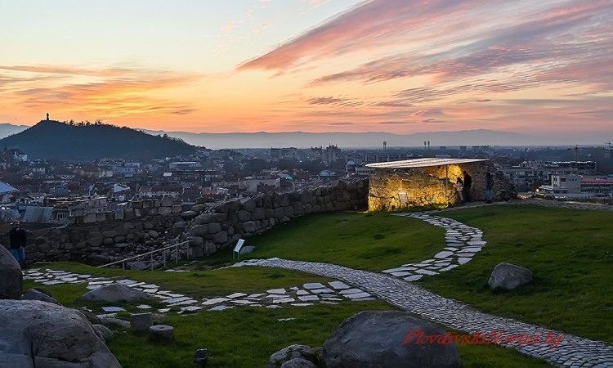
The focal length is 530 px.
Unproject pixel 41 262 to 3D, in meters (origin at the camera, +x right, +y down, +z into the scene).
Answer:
(-7.70, 2.29, 15.52)

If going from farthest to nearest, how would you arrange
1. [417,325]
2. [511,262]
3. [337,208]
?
[337,208]
[511,262]
[417,325]

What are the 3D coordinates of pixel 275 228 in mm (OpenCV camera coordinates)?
(-1164, 1691, 20312)

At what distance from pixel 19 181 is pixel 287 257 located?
67.9 meters

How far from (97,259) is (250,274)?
8.34 m

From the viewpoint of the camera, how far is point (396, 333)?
4988 millimetres

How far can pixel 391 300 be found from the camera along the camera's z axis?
935 centimetres

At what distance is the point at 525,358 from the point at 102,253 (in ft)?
52.1

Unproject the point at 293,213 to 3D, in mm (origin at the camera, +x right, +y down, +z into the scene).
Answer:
(-505, 1189, 21328)

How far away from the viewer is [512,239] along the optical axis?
1284cm

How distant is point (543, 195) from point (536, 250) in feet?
44.8

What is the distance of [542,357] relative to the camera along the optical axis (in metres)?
6.19

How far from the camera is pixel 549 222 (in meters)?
14.6

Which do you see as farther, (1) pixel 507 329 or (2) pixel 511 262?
(2) pixel 511 262

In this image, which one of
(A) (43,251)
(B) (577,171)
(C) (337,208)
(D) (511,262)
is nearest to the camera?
(D) (511,262)

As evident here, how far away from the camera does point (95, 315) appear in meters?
7.29

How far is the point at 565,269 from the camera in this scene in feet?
32.5

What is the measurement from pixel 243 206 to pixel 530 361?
14.6 metres

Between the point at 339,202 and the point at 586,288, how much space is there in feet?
49.0

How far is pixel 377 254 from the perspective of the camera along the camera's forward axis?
1337 centimetres

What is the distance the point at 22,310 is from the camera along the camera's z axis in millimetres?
4863

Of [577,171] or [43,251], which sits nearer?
[43,251]

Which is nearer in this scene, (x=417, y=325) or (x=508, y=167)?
(x=417, y=325)
